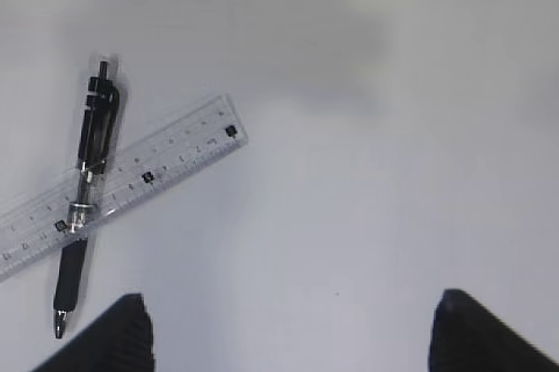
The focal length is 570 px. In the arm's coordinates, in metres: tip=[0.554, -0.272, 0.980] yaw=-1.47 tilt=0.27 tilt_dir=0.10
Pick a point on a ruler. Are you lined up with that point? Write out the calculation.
Ruler: pixel (102, 194)
Going straight down, the gripper lands at: (282, 182)
Gap right in the picture ≈ -0.095 m
Gap up in the picture ≈ -0.004 m
Picture right, in the arm's axes = (cos(yaw), sin(yaw)) = (cos(-1.47), sin(-1.47)) = (0.101, -0.995)
Picture up, in the arm's axes = (-sin(yaw), cos(yaw)) = (0.995, 0.101)
Move = gap right × picture right + gap up × picture up = -0.095 × (0.101, -0.995) + (-0.004) × (0.995, 0.101) = (-0.014, 0.094) m
New position = tip + move = (0.554, -0.272) + (-0.014, 0.094) = (0.540, -0.178) m
Length of the move = √((-0.014)² + 0.094²) = 0.095 m
Lined up (within 0.02 m)? 0.095 ≥ 0.02, so no
